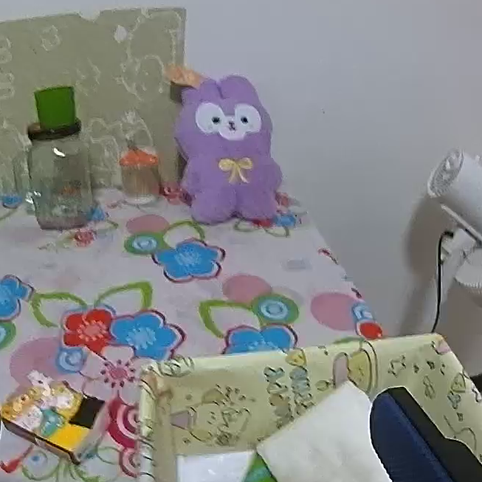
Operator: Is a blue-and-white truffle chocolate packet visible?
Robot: No.
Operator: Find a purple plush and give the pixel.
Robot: (229,147)
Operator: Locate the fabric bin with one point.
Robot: (446,355)
